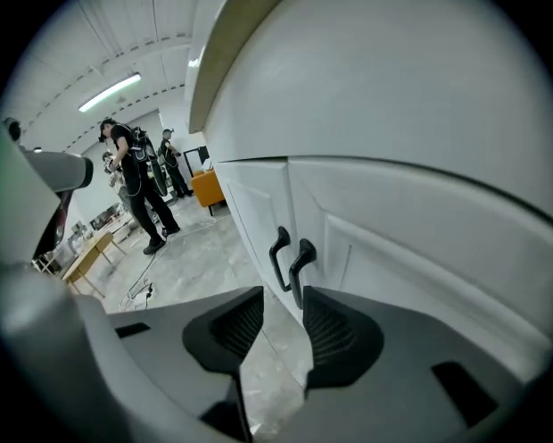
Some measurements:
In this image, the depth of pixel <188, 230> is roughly 61.4 inches.
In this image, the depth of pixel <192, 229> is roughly 62.3 inches.
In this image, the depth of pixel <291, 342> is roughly 18.2 inches.
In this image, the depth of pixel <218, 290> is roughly 30.1 inches.
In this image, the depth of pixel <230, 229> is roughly 53.4 inches.
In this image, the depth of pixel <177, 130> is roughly 104.8 inches.
